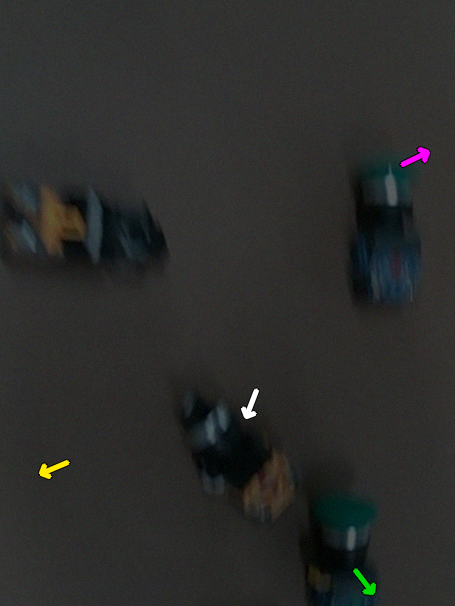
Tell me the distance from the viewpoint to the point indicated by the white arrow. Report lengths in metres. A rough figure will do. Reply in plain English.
In camera coordinates, the point indicated by the white arrow has a depth of 0.39m.
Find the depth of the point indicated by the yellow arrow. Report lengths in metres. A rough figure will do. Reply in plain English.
Relative to the camera, the point indicated by the yellow arrow sits at a depth of 0.35m.
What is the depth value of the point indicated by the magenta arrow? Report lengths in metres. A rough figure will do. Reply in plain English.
The point indicated by the magenta arrow sits 0.44m from the camera.
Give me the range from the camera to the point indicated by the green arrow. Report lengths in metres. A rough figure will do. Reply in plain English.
The distance from the camera to the point indicated by the green arrow is 0.39m.
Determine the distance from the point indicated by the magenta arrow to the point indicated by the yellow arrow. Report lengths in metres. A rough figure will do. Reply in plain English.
distance from the point indicated by the magenta arrow to the point indicated by the yellow arrow is roughly 0.30m
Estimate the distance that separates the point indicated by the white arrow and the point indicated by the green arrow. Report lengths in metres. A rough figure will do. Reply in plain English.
Measured point to point, the point indicated by the white arrow and the point indicated by the green arrow are 0.13m apart.
